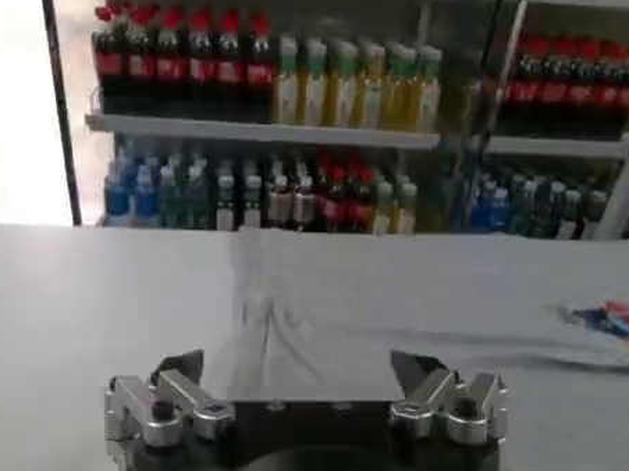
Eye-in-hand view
Operator: Out of the spot at (280,179) and the spot at (60,389), which one is the farther away?
Robot: the spot at (280,179)
Operator: Is the spot at (370,52) at less than 95 in from the camera?
Robot: yes
Operator: closer one? the spot at (235,375) / the spot at (14,172)
Robot: the spot at (235,375)
Operator: The spot at (39,257) is how far from the camera, in inches?
Robot: 14.5 in
Operator: How far off is the spot at (614,386) from whoever took this picture, in inches?
Robot: 12.4 in
